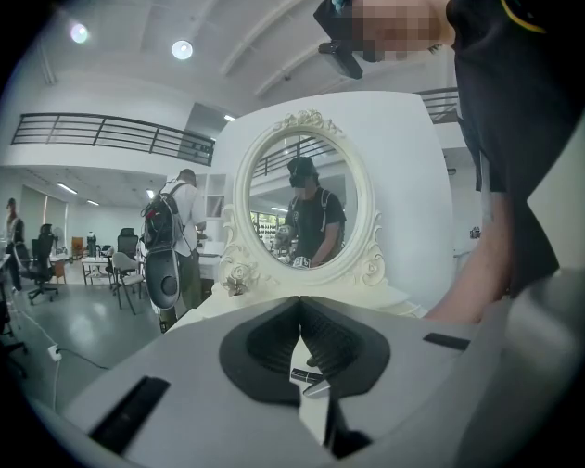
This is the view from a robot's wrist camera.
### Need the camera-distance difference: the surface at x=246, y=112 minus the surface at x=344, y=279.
Depth difference is 3047 millimeters.

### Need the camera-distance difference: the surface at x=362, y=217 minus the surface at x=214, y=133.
Depth difference is -2742 millimeters.

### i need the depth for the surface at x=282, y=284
It's 500 millimeters away.

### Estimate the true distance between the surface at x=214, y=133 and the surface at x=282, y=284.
Around 4755 millimeters.

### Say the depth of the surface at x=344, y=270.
It's 511 millimeters away.

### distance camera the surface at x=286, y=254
539 millimeters.

